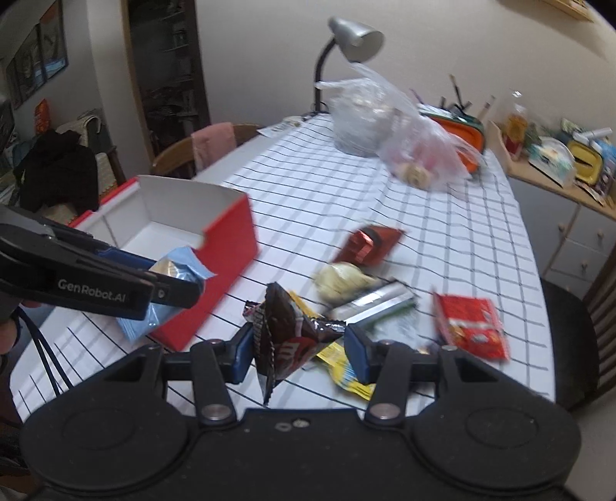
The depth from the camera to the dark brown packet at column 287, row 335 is 0.13 metres.
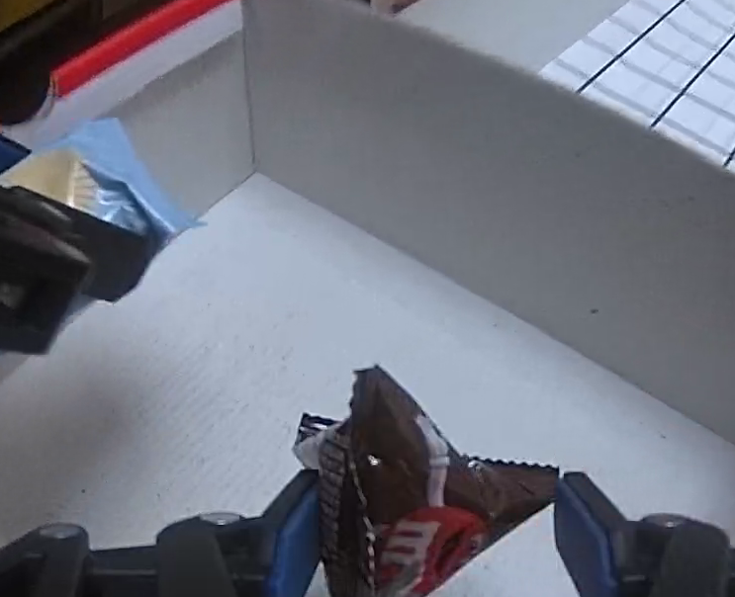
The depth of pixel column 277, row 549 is 0.10 metres.
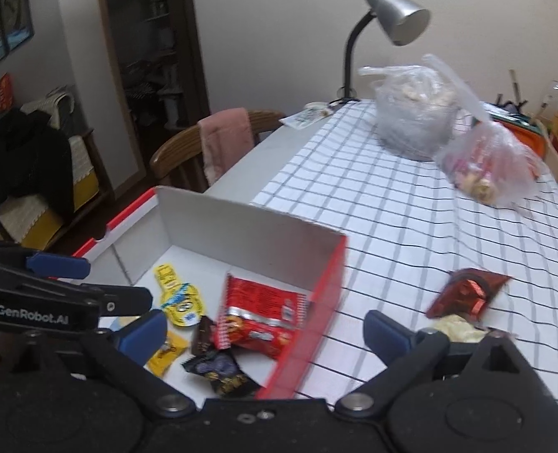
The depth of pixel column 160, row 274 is 0.41 metres.
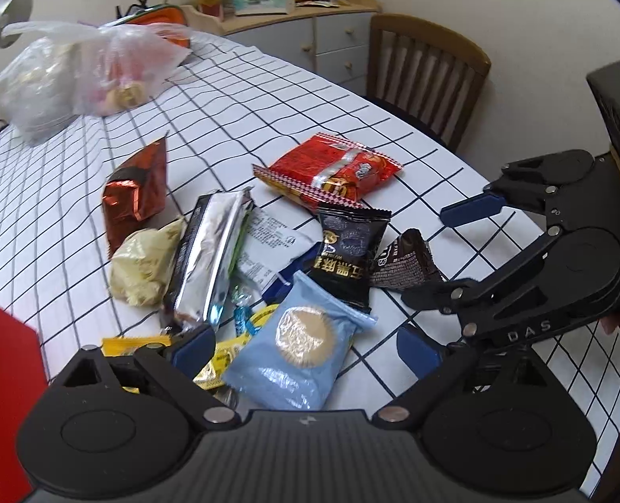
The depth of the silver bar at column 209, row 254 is 0.19 metres.
